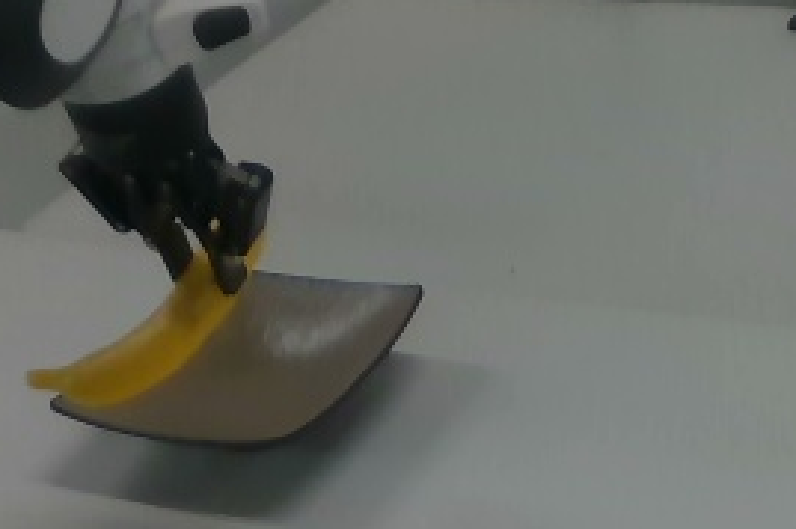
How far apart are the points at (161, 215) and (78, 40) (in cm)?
25.1
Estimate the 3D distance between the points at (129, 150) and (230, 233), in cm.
9.0
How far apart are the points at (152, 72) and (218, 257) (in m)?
0.157
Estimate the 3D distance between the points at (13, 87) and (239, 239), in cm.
23.7
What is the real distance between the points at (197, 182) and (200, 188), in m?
0.005
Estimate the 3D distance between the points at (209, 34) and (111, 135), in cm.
8.2
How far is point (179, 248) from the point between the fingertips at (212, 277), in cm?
2.8
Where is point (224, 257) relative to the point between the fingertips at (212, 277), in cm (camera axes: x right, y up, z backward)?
1.5, 1.1, 3.5
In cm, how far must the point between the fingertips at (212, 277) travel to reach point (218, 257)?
4.3
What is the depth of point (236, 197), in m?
1.063
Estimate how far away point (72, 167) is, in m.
1.099
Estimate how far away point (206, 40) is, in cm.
100.2
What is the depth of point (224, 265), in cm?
112.6
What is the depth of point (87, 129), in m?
1.024
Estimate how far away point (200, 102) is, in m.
1.051
